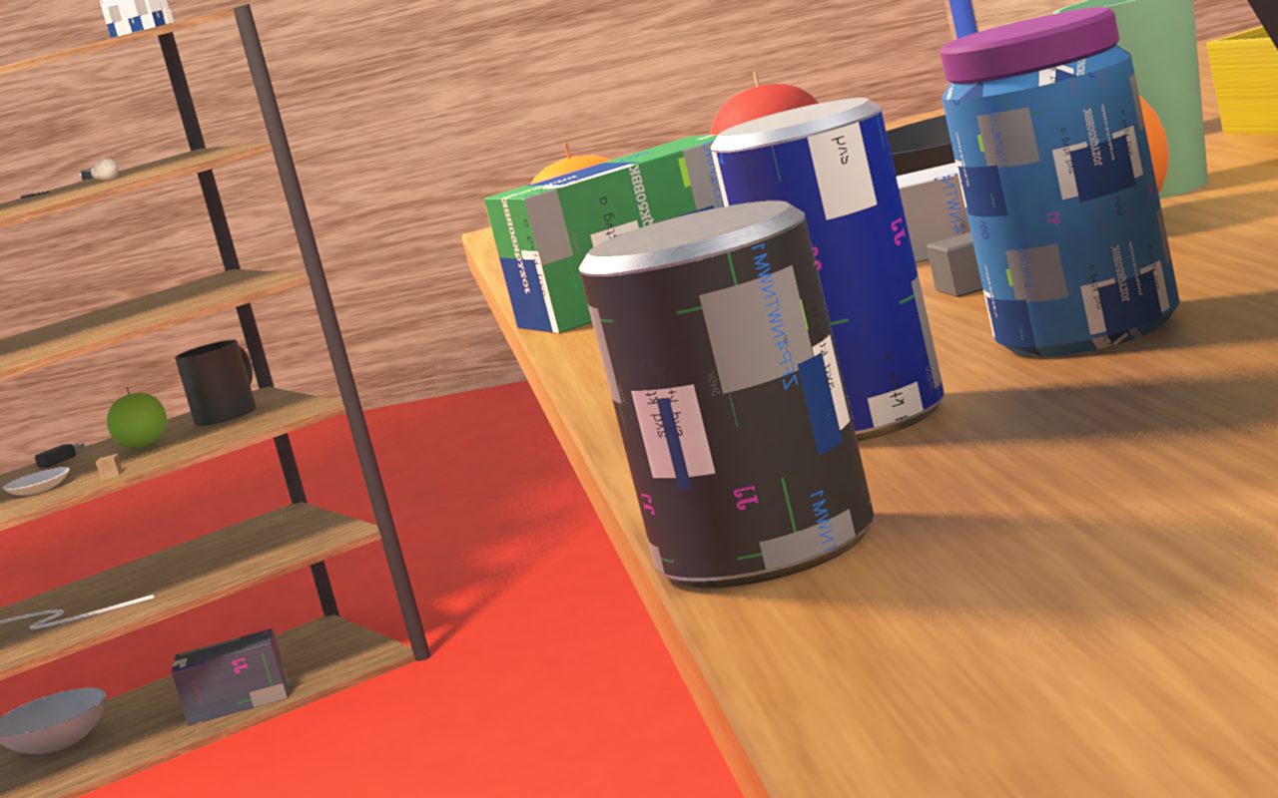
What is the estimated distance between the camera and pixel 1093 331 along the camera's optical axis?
896 mm

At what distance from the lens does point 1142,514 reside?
0.686m

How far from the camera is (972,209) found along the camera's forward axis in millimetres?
914

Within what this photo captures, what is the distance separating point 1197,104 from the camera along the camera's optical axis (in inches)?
46.95

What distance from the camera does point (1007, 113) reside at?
883 mm

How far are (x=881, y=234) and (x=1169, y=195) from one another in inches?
15.91

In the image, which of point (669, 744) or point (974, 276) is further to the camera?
point (669, 744)

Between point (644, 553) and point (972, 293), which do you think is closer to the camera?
point (644, 553)

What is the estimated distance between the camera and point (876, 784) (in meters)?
0.536

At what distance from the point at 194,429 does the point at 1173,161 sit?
1.839 meters

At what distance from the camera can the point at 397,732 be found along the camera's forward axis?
2551mm

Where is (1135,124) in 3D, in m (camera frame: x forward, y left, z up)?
(0.895, -0.196, 0.109)

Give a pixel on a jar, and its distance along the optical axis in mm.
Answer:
(1058, 184), 884 mm

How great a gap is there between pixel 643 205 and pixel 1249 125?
1.199ft

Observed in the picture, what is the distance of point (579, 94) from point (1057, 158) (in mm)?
3387

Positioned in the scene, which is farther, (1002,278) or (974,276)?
(974,276)

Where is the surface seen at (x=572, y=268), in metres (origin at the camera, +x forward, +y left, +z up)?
(1.243, 0.036, 0.072)

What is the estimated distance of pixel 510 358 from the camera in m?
4.404
